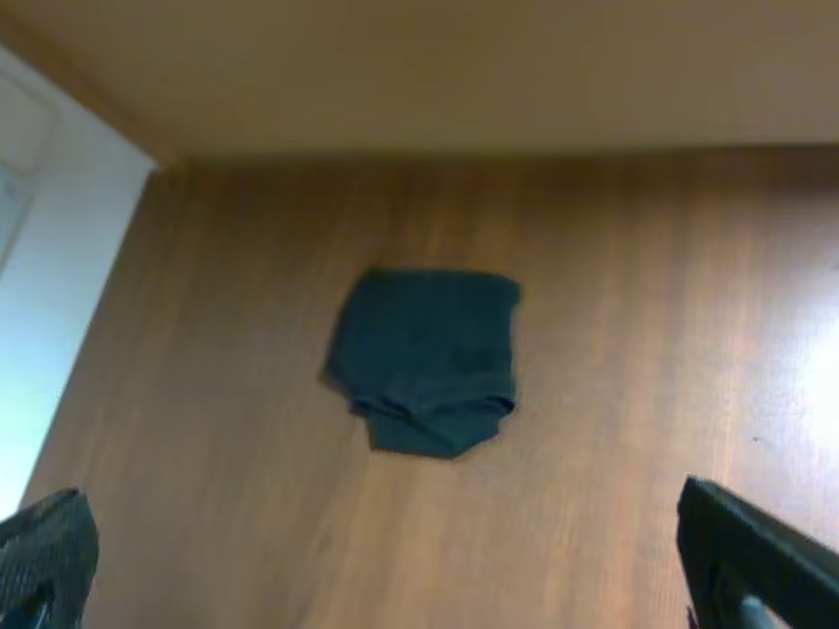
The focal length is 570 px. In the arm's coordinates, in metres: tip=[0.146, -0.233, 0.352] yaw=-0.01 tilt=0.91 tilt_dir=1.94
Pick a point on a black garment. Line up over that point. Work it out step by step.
Black garment: at (422, 352)
Spot straight below the gripper: (587, 545)
Error right in the image ≈ -0.106 m
Error up in the image ≈ 0.149 m
Image right, in the arm's axes = (cos(yaw), sin(yaw)) = (cos(-0.01), sin(-0.01)) = (1.000, -0.010)
Image up, in the arm's axes = (-sin(yaw), cos(yaw)) = (0.010, 1.000)
Move = error right × image right + error up × image up = -0.106 × (1.000, -0.010) + 0.149 × (0.010, 1.000) = (-0.105, 0.150) m
Target = tip + move = (0.146, -0.233) + (-0.105, 0.150) = (0.041, -0.083) m
Distance to move = √((-0.105)² + 0.150²) = 0.183 m
Lined up already (within 0.02 m)? 0.183 ≥ 0.02, so no
